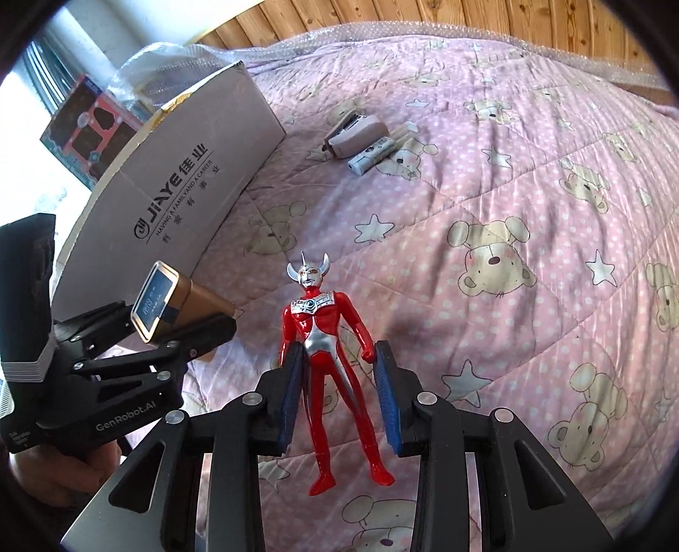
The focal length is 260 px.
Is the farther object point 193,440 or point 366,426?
point 366,426

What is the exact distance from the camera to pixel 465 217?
164 mm

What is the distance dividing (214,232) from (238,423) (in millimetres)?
231

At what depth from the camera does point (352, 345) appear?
155mm

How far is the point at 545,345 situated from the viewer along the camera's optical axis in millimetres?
112

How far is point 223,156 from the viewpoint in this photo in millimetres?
229

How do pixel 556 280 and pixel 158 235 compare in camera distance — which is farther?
pixel 158 235

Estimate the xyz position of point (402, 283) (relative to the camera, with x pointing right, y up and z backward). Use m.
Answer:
(0.042, -0.001, -0.160)

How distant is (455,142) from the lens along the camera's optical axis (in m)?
0.20

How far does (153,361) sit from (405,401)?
11.9cm

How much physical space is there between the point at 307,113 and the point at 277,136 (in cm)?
6.7

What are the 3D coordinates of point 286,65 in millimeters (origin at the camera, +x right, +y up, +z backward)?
(-129, 556, -495)

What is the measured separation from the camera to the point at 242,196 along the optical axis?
265mm

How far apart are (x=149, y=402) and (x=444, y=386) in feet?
0.48

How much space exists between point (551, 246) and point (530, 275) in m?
0.03

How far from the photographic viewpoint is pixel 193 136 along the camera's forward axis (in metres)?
0.19

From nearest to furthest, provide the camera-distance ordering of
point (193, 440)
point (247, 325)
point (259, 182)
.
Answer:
point (193, 440)
point (247, 325)
point (259, 182)

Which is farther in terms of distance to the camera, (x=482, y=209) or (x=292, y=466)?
(x=482, y=209)

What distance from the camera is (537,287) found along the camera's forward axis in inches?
4.99

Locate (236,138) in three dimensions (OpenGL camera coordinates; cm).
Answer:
(-10.6, 15.2, -23.3)

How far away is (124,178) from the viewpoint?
149mm

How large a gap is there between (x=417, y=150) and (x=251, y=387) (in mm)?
236

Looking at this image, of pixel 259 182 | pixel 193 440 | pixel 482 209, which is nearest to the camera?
pixel 193 440
